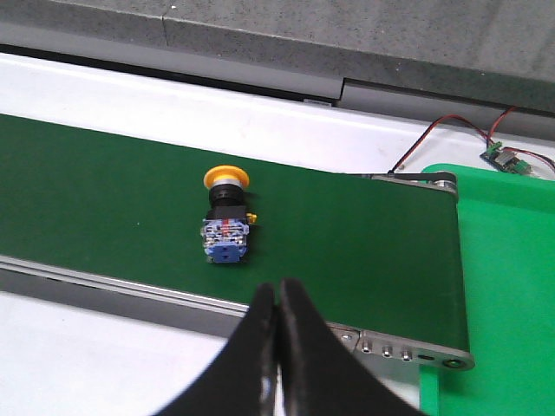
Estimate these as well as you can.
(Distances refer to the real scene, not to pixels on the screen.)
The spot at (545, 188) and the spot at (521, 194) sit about 0.9 in from each other.
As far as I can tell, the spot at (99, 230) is 13.6 in from the camera.
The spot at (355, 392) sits 2.6 in from the camera.
